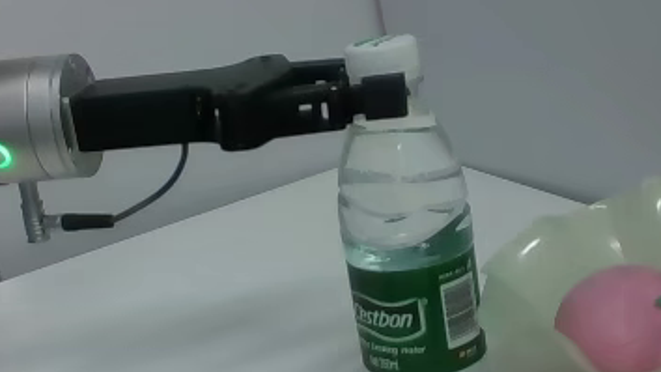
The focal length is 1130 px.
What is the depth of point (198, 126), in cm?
49.2
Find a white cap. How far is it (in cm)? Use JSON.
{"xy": [379, 47], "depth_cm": 48.5}
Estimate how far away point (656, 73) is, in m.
0.672
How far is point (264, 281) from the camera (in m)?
0.763
